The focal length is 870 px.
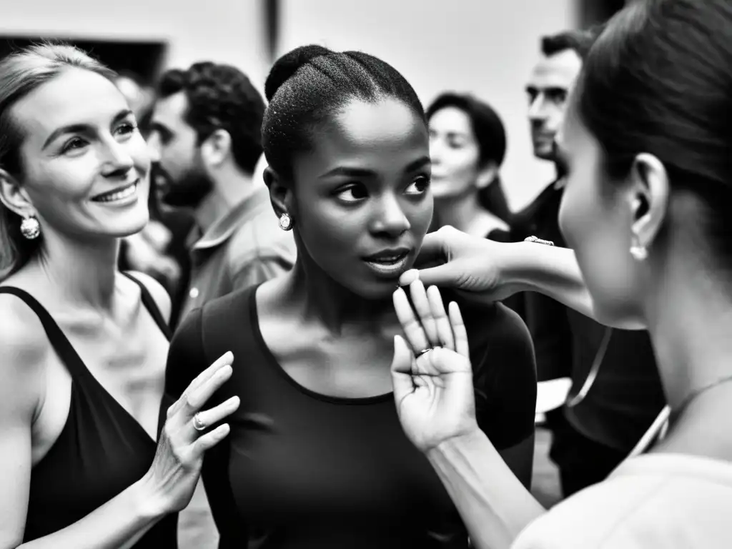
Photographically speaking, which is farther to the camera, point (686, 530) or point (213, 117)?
point (213, 117)

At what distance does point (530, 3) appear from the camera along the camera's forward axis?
21.7 ft

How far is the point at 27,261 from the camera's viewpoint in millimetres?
1698

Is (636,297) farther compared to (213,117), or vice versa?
(213,117)

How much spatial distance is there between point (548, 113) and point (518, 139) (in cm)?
301

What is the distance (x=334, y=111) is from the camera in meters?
1.32

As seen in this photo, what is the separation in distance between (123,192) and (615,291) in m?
1.02

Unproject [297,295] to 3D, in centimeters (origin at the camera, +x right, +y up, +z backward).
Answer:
(-12, -4, -152)

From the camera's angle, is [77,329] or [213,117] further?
[213,117]

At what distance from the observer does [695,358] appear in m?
0.96

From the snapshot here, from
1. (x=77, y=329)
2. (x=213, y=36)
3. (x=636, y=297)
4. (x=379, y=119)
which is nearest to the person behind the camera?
(x=636, y=297)

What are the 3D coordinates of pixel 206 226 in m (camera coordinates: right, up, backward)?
(-0.56, 0.17, -3.09)

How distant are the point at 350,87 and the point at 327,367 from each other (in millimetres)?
458

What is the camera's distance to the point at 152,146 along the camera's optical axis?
10.2 ft

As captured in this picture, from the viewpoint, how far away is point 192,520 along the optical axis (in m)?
1.81

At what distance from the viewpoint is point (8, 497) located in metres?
1.44

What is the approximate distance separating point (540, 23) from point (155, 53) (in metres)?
2.86

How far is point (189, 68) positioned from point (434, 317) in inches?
80.7

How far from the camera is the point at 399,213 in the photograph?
1298mm

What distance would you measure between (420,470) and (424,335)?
0.78 ft

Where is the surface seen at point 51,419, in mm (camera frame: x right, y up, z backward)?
(-555, -257, -1544)

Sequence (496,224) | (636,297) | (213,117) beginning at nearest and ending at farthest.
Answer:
(636,297), (213,117), (496,224)

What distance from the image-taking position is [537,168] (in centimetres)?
654
